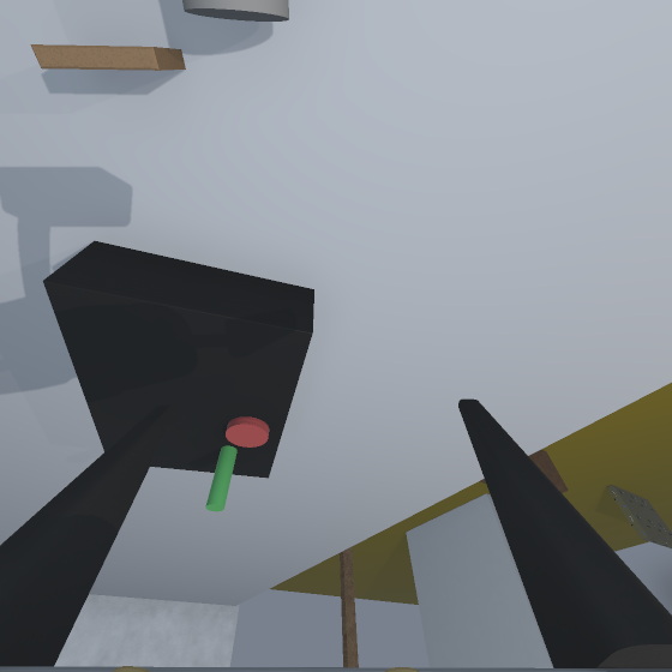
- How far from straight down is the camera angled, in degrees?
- 41°
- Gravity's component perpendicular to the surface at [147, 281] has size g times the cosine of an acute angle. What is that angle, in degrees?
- 90°
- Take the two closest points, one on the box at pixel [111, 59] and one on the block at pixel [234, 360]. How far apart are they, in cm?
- 10 centimeters
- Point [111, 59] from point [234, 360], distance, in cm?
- 17 centimeters
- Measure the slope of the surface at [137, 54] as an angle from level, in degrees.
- 3°
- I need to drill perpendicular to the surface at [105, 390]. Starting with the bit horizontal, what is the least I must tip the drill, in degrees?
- 90°
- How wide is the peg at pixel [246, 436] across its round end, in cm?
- 4 centimeters
